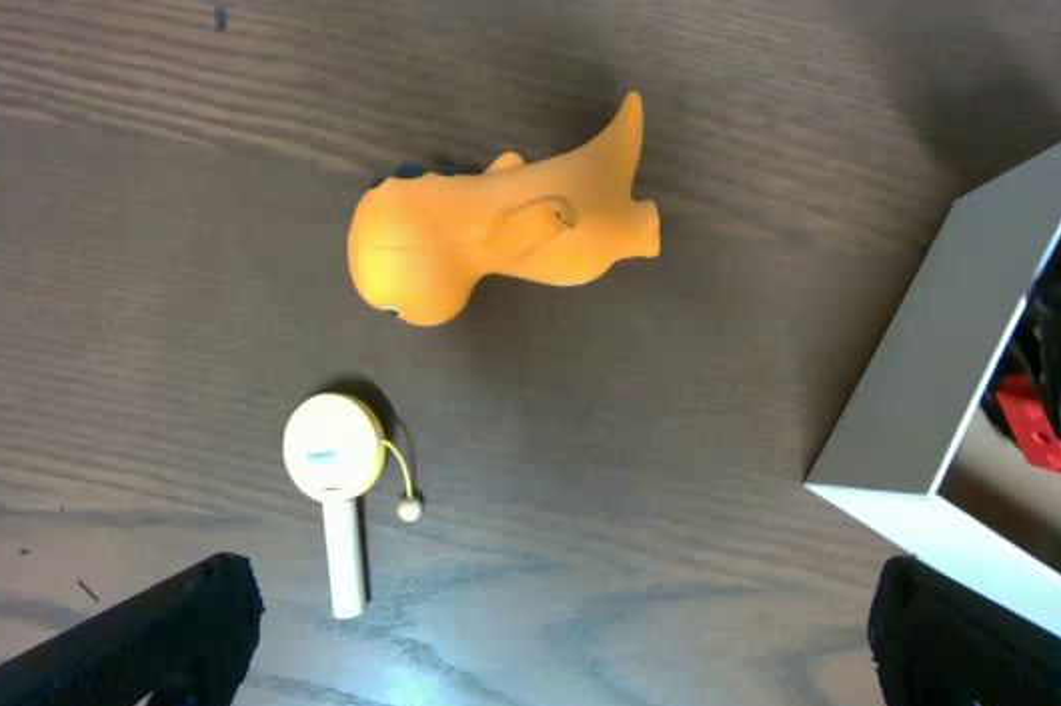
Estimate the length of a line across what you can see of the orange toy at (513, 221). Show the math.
Real size ~ 13.1 cm
Edge pixels: (354, 278), (634, 178)
Size in pixels = sqrt((634 - 354)**2 + (278 - 178)**2) = 297 px
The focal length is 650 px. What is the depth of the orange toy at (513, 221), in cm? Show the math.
Depth = focal length * real size / size in pixels = 650 * 13.1 / 297 = 28.7 cm
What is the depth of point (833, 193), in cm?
35.8
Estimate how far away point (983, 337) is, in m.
0.247
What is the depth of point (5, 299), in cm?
31.2
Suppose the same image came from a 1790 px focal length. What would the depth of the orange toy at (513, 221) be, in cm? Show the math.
Depth = focal length * real size / size in pixels = 1790 * 13.1 / 297 = 79.0 cm
